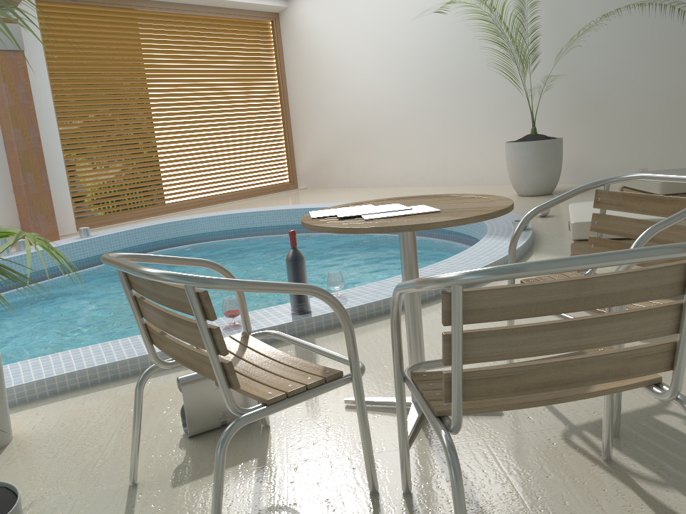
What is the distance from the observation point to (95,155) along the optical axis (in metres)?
8.70

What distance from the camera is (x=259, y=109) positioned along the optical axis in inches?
431

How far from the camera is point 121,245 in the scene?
7305mm

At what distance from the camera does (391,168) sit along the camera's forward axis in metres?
9.97

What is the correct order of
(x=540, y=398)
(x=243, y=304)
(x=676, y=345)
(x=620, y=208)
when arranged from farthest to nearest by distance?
1. (x=620, y=208)
2. (x=243, y=304)
3. (x=540, y=398)
4. (x=676, y=345)

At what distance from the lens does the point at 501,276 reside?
1.15 meters

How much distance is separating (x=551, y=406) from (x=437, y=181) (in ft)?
24.7

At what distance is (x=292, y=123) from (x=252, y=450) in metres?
9.56

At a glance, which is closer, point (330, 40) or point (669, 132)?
point (669, 132)

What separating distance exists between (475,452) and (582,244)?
1.62m

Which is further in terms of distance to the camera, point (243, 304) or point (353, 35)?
point (353, 35)

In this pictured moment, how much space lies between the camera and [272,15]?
10670 mm

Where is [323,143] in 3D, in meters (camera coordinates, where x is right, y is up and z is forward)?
(-0.34, 1.93, 10.77)

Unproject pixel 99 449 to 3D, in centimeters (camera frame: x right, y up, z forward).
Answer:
(-84, -67, 218)

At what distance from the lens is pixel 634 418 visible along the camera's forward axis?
2031 mm

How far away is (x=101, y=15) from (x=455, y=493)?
9061mm

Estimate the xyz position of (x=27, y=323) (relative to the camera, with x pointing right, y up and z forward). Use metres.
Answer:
(-2.47, -0.52, 4.94)

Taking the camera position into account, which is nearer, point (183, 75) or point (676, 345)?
point (676, 345)

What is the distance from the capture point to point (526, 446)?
1926 mm

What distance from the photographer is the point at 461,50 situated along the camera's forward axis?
8772mm

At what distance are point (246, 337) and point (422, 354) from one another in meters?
0.61

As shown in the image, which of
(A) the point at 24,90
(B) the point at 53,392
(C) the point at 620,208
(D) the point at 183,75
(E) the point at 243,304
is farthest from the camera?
(D) the point at 183,75

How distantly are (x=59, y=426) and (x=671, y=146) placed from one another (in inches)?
285
